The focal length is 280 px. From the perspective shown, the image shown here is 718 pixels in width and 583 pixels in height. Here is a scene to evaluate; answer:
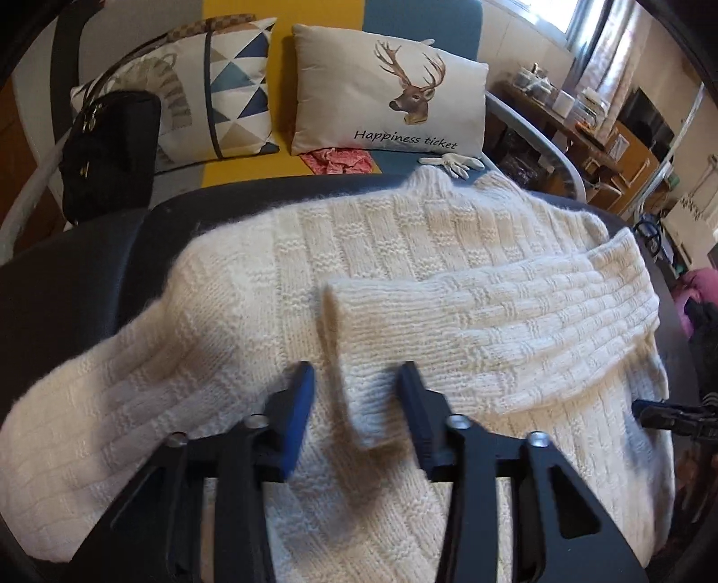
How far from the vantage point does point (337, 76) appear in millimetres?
427

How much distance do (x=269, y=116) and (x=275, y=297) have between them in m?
0.551

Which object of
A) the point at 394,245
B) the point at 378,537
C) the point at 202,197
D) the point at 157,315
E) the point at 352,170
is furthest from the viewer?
the point at 352,170

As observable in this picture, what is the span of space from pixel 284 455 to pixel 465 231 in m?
0.174

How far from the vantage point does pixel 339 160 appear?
0.528m

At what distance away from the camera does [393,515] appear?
9.6 cm

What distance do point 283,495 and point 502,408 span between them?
0.367ft

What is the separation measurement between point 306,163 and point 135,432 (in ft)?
1.849

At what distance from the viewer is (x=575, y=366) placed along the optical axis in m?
0.136

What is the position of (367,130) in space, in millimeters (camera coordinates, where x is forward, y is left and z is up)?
(524, -31, 369)

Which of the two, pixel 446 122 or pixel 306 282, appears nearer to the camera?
pixel 306 282

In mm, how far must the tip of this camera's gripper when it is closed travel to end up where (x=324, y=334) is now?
23

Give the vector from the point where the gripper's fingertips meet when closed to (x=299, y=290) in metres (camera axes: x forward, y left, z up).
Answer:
(0.009, 0.028, 0.039)

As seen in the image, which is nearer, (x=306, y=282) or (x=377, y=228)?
(x=306, y=282)

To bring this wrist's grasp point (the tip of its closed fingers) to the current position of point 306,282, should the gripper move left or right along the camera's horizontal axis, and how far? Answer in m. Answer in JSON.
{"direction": "left", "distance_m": 0.024}

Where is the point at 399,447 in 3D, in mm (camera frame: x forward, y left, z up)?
(112, -21, -67)

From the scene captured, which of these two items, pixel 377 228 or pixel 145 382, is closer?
pixel 145 382

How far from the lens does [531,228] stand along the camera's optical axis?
202 mm

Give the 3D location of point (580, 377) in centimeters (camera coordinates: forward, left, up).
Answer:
(13.2, -15.0, -5.1)

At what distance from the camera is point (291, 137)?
1.858 feet

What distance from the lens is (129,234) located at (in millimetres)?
169

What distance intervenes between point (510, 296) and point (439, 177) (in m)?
0.117

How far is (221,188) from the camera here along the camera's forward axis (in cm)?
20.3

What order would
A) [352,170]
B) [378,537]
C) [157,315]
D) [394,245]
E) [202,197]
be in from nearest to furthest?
[378,537], [157,315], [394,245], [202,197], [352,170]

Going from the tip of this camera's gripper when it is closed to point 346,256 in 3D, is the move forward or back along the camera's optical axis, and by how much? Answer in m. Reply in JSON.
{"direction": "forward", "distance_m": 0.024}

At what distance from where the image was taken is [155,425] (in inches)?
3.78

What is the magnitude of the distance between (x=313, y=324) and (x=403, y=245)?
0.242 feet
